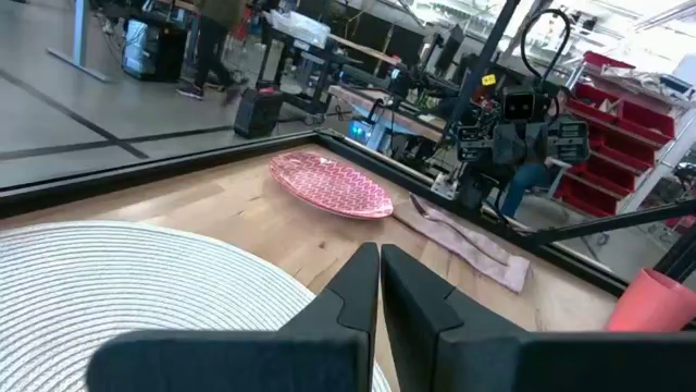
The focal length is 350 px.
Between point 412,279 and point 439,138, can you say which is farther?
point 439,138

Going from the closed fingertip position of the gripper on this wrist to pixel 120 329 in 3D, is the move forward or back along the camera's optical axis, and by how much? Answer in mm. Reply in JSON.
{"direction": "forward", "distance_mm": 134}

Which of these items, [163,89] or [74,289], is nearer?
[74,289]

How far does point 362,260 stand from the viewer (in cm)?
9.2

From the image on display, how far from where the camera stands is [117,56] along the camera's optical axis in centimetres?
363.3

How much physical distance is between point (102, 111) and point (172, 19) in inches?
59.58

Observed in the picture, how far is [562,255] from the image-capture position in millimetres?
698

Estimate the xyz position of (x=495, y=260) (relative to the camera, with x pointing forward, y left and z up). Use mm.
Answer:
(583, -240, -102)

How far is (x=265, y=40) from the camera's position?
4103mm

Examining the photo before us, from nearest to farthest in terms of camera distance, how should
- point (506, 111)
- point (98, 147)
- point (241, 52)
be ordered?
point (506, 111) → point (98, 147) → point (241, 52)

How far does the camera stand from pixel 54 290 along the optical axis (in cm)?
25.2

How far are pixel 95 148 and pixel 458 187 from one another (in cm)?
212.7

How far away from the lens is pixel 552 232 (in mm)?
708

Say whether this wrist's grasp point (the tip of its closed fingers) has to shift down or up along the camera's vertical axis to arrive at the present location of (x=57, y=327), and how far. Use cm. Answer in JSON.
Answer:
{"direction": "down", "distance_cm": 6.5}

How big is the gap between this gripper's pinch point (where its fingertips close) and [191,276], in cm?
25.8

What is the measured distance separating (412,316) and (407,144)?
2.62 meters

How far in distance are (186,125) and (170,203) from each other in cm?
274.3

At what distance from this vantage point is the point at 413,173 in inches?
32.41

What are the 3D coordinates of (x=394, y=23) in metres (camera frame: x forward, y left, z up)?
(3.964, -0.493, 1.987)

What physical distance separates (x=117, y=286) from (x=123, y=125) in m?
2.60

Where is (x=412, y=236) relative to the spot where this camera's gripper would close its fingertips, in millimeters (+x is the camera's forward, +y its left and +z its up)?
(445, -87, -40)

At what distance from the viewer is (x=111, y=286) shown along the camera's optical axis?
271mm

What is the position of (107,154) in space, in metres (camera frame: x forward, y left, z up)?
(2.007, 1.401, 0.260)

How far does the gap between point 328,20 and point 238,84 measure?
141.7 cm

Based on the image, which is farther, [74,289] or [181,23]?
[181,23]

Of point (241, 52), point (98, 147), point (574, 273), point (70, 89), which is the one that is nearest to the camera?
point (574, 273)

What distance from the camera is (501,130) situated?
0.54 m
